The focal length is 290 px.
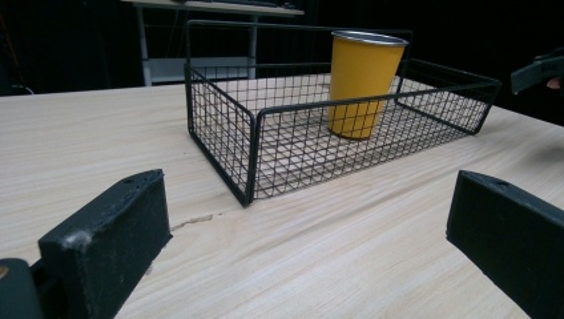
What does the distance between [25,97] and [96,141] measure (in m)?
0.18

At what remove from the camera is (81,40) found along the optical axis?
1463mm

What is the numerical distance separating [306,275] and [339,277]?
0.02 metres

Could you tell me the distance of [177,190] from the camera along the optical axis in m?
0.24

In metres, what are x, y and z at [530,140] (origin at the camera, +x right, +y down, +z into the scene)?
(0.357, -0.027, 0.409)

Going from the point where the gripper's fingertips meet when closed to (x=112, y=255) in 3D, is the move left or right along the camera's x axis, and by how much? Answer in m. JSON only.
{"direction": "left", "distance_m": 0.047}

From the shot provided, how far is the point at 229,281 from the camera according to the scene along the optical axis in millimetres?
168

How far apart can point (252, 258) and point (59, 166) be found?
0.646 ft

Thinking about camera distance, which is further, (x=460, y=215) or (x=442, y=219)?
(x=442, y=219)

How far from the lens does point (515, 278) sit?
2.38 inches

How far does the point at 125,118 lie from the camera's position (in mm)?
346

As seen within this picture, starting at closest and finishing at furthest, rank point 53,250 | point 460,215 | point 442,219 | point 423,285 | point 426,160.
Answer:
point 53,250 < point 460,215 < point 423,285 < point 442,219 < point 426,160

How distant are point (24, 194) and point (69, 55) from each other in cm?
164.9

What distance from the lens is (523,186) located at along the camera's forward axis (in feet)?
0.96

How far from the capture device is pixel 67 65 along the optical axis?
1497 millimetres

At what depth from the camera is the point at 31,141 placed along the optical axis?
283 mm

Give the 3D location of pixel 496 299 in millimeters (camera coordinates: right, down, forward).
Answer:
(130, 85, 172)

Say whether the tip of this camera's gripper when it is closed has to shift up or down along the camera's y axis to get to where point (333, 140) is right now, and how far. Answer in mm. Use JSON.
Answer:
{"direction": "up", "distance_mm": 29}

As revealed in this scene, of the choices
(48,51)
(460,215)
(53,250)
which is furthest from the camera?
(48,51)

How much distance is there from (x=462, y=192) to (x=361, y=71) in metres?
0.26

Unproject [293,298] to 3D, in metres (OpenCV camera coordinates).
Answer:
(0.007, 0.079, 0.162)

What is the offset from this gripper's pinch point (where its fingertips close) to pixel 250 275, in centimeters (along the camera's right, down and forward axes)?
(-2.9, 6.4, 6.0)

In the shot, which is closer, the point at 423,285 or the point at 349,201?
the point at 423,285

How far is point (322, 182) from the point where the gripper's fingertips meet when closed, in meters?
0.16

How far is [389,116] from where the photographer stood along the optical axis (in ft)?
1.47

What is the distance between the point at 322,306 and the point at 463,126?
0.39m
